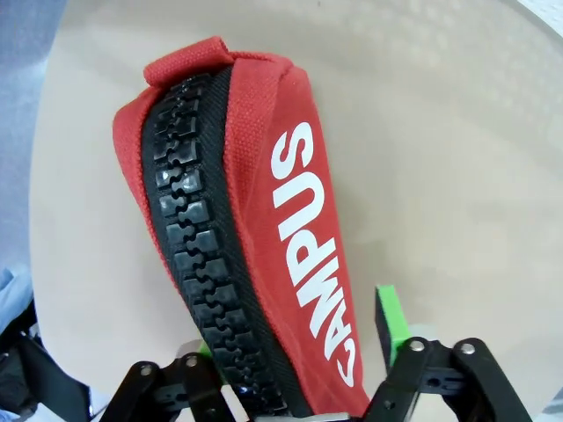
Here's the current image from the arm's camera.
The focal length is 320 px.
How long would a straight line from pixel (360, 107) to the red pouch seen at (255, 176) be?
Answer:
3.8 in
I'd like the distance from the camera to the red pouch seen at (255, 176).
Answer:
4.0 in
What's the distance to pixel (161, 97) from the camera position?
Answer:
3.9 in
Please identify which of pixel (398, 370) and pixel (360, 107) is nearest the camera.
Answer:
pixel (398, 370)
If I'm looking through this camera, how far away is pixel (230, 162)?
Answer:
3.4 in
Along the viewing direction, how far away is pixel (121, 118)?
Answer:
3.9 in
For this photo, is pixel (165, 336) or pixel (82, 180) closer to the camera?
Answer:
pixel (82, 180)
how far away is pixel (165, 336) from pixel (121, 118)
Answer:
6.9 in
